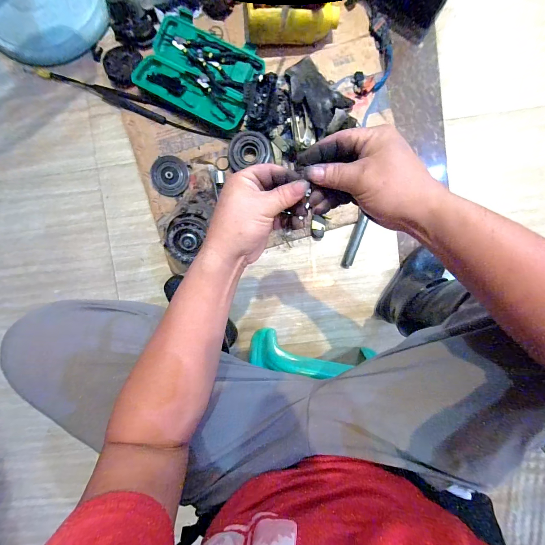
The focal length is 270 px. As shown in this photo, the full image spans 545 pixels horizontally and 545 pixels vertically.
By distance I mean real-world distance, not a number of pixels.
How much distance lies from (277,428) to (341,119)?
0.69 meters

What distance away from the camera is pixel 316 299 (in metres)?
0.75

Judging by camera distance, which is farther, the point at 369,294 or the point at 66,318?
the point at 369,294

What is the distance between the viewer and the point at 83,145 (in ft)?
2.54

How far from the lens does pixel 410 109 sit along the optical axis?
72.0 centimetres

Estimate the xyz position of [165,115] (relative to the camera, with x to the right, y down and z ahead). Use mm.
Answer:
(-289, -424, 743)

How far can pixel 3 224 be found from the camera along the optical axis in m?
0.80

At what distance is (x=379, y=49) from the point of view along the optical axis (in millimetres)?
725

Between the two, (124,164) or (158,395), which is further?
(124,164)

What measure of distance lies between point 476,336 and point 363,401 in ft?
0.54

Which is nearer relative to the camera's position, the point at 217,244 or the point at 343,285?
the point at 217,244

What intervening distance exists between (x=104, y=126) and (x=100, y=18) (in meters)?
0.28

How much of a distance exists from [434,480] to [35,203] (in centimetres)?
109.0

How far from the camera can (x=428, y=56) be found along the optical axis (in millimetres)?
715

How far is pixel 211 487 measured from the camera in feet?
1.19

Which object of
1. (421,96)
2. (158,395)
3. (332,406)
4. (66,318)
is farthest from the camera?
(421,96)

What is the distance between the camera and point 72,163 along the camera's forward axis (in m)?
0.78

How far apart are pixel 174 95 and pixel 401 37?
614mm

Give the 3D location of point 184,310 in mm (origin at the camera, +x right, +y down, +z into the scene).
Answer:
(-87, 39, 267)

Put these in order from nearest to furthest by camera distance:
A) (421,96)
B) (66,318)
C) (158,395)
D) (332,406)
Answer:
1. (158,395)
2. (66,318)
3. (332,406)
4. (421,96)

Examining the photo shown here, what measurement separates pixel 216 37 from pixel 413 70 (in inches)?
20.86

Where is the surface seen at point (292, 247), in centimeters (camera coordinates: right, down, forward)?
(5.6, -6.8, 75.2)

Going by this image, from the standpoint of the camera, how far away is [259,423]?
0.39 meters
